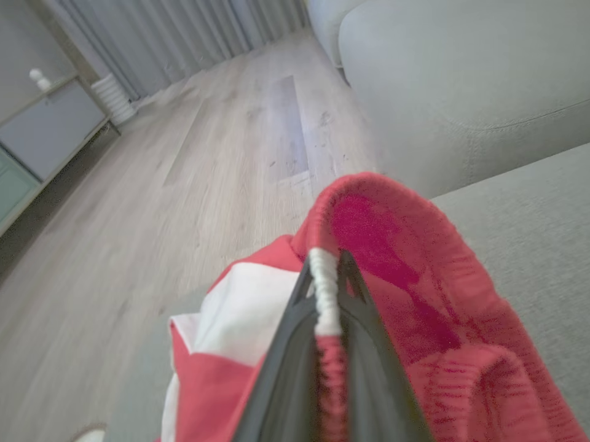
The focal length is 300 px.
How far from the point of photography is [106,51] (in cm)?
310.0

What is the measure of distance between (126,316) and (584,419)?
1.073 meters

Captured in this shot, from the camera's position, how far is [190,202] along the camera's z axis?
4.302 ft

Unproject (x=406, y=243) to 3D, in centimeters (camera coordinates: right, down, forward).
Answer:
(5.1, 1.0, 13.3)

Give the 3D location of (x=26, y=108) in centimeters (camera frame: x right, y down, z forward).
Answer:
(-149.7, -63.0, 179.9)

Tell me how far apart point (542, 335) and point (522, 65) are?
1.483 feet

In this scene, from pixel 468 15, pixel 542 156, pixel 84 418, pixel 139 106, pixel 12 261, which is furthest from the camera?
pixel 139 106

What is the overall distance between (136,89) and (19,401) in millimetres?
3217

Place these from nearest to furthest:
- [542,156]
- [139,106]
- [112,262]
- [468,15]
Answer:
1. [542,156]
2. [468,15]
3. [112,262]
4. [139,106]

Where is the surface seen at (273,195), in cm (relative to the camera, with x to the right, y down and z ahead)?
(-7.3, -9.2, 110.7)

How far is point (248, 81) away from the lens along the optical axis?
2.295 m

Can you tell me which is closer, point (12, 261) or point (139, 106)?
point (12, 261)

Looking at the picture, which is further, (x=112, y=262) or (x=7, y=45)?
(x=7, y=45)

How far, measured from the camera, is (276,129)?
149.7 cm

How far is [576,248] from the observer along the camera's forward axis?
190mm

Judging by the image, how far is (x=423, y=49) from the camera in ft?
2.012

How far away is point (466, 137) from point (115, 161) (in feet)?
7.255

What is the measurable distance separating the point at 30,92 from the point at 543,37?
9.781 feet

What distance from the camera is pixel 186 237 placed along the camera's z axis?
1132 millimetres

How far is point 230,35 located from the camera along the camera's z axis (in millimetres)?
3075

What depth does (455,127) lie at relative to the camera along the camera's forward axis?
1.430ft

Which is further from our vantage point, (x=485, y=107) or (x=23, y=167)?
(x=23, y=167)

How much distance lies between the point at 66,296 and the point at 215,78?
2227mm
